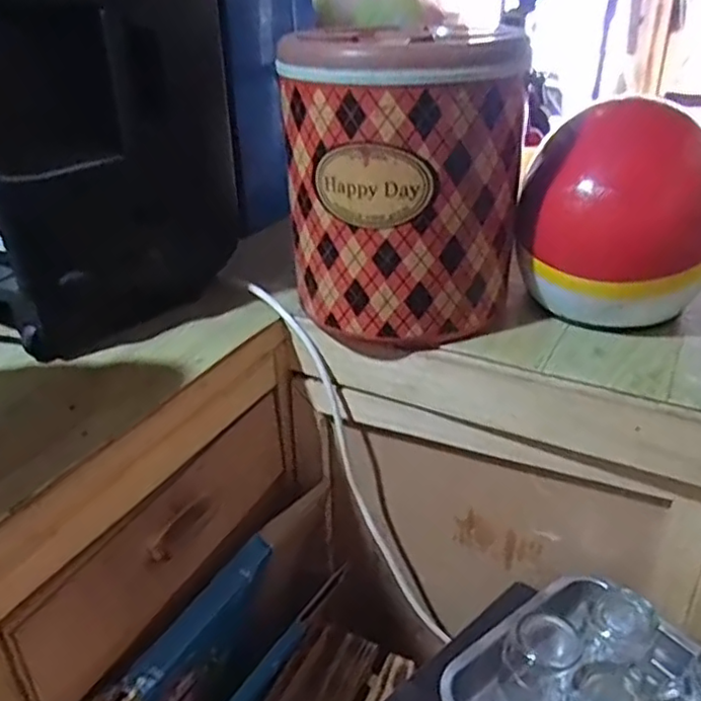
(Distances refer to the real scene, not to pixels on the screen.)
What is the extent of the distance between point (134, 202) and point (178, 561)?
1.323ft

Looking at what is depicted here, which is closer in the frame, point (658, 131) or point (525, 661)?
point (525, 661)

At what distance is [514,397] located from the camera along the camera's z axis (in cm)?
72.9

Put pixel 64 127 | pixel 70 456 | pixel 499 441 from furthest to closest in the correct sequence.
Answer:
pixel 499 441 → pixel 64 127 → pixel 70 456

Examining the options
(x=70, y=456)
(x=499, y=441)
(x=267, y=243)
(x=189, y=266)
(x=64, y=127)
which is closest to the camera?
(x=70, y=456)

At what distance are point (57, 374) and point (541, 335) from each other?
0.54m

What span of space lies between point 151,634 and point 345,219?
0.51 m

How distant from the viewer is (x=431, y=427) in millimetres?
810

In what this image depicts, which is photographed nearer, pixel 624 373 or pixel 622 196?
pixel 624 373

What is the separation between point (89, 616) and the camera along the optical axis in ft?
2.12

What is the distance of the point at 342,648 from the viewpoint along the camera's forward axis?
878mm

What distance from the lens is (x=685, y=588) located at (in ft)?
2.48

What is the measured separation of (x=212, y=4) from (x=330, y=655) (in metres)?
0.81

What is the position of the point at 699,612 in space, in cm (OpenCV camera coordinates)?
(38.7, 29.0, 73.5)

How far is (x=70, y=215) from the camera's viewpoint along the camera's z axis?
2.268ft

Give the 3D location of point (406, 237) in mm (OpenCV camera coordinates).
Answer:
(58, -116, 683)

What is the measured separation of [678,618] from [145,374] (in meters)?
0.67

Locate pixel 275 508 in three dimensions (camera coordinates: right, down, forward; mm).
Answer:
(-110, 229, 962)

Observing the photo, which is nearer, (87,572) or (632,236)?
(87,572)

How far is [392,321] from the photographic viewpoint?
2.419ft

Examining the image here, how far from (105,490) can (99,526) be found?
3.4cm

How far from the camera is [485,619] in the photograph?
80.0 centimetres

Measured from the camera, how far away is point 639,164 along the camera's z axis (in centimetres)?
82.4
